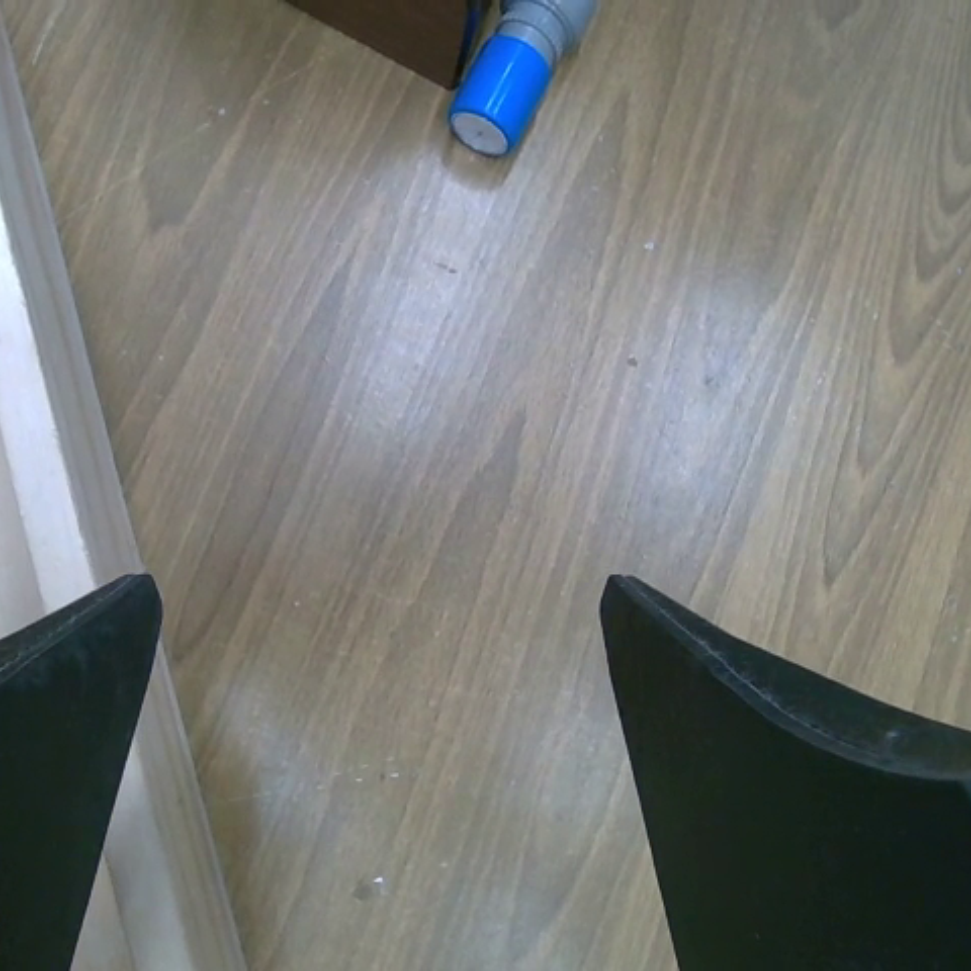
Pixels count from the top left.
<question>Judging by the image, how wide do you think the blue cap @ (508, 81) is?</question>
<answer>2.8 centimetres</answer>
